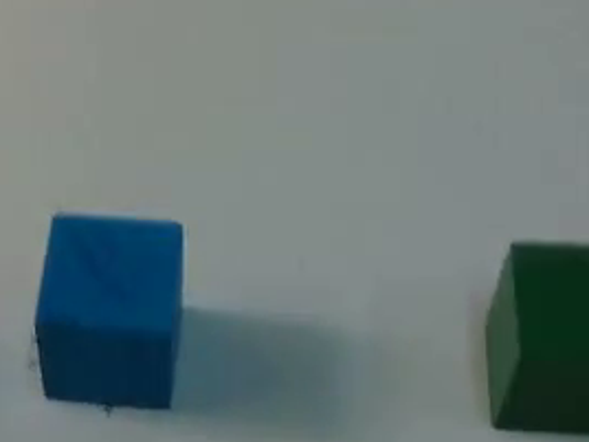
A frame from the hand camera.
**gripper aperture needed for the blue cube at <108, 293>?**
Probably around 5.0cm.

